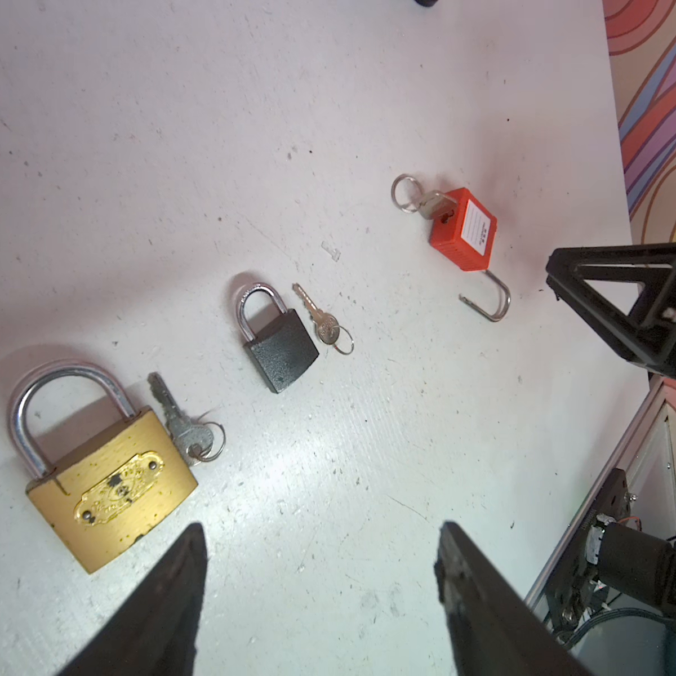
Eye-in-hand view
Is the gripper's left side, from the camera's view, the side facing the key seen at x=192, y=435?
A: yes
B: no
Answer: A
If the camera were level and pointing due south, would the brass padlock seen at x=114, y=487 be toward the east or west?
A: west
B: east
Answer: B
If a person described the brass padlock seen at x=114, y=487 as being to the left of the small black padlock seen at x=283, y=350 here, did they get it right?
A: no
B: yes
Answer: B
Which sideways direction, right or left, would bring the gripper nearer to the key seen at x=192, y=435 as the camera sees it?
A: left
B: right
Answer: A
